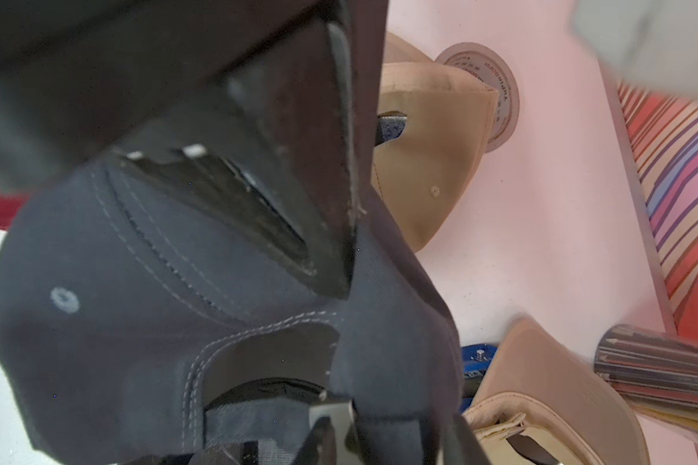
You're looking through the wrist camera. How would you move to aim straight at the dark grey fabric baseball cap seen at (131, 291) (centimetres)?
left 8.1cm, then up 1.4cm
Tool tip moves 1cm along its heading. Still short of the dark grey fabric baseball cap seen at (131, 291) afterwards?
yes
